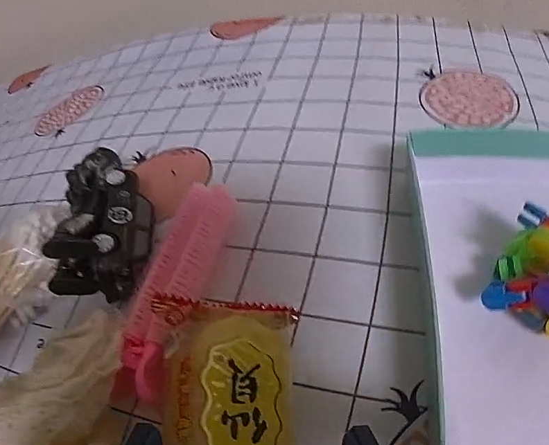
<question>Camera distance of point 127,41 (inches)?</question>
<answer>16.4in</answer>
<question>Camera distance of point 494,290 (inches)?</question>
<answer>5.4in</answer>
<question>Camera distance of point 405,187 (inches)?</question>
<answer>8.0in</answer>
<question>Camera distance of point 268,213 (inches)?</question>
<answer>8.3in</answer>
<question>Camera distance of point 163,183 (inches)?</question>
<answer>9.6in</answer>
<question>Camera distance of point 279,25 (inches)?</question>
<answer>13.7in</answer>
